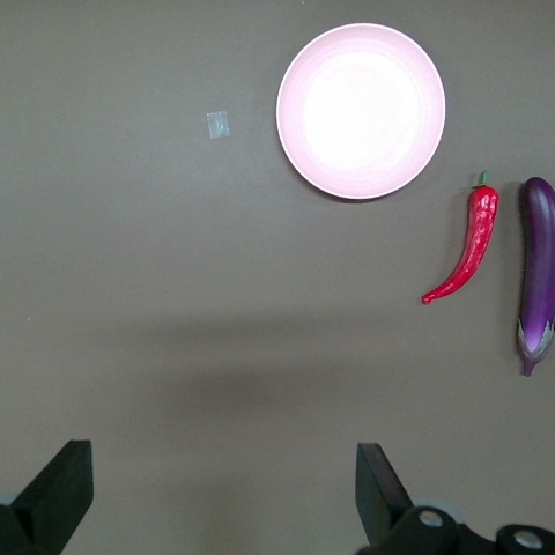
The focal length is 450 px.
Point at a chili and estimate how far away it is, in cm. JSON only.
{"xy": [467, 249], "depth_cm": 55.3}
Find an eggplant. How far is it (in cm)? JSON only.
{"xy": [540, 271], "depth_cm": 54.1}
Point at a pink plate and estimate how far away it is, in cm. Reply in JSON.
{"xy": [360, 110], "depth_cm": 53.6}
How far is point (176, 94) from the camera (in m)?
0.541
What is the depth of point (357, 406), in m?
0.597
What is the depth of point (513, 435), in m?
0.602
